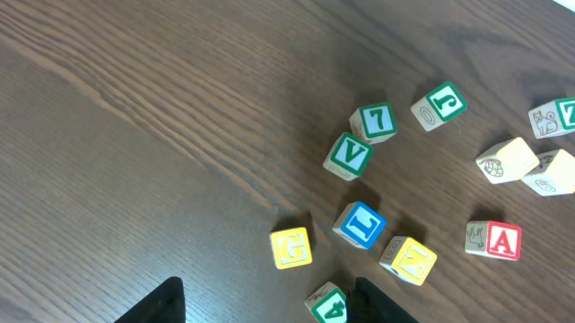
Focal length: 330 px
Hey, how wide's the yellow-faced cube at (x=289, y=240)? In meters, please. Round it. About 0.03 m
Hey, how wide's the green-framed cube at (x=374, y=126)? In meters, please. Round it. About 0.04 m
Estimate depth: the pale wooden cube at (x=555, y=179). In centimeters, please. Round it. About 29 cm
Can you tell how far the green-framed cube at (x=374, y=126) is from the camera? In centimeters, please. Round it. About 29 cm
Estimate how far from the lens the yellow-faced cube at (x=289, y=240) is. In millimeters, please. About 276 mm
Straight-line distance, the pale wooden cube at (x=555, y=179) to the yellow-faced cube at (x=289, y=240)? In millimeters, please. About 244 mm
